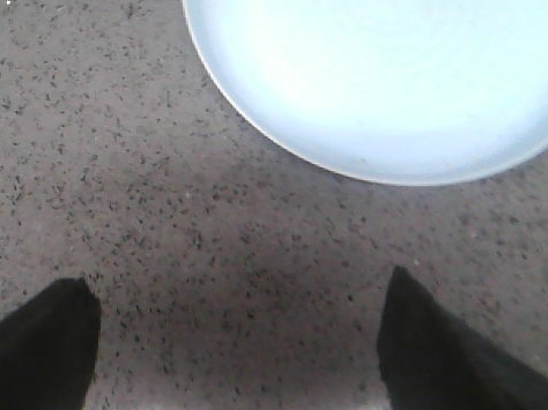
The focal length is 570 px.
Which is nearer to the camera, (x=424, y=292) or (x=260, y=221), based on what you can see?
(x=424, y=292)

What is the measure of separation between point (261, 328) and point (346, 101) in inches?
4.10

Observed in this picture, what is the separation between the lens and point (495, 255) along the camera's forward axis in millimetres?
237

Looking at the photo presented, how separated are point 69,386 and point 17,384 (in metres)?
0.02

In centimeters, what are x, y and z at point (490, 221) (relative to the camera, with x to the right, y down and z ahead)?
(8.9, 0.7, 24.0)

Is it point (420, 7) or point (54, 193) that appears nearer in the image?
point (54, 193)

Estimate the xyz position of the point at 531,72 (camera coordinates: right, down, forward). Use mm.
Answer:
(112, -58, 256)

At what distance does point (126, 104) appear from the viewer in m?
0.25

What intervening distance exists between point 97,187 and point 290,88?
3.71 inches

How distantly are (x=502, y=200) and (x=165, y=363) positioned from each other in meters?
0.15

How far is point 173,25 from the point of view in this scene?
0.26 meters

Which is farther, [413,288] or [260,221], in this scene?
[260,221]

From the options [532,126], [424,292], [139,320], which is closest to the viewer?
[424,292]

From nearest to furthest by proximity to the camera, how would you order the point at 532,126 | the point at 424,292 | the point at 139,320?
the point at 424,292, the point at 139,320, the point at 532,126

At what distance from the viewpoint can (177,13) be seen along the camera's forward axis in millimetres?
259

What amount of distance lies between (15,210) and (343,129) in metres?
0.14

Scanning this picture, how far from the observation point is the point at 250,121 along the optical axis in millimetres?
225

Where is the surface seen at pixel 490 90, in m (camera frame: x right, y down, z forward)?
(0.094, -0.050, 0.253)

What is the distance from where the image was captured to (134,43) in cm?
25.5

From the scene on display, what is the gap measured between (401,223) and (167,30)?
0.14 metres

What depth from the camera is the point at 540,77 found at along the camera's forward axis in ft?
0.84

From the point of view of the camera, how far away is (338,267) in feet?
0.77

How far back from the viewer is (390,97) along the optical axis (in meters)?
0.25
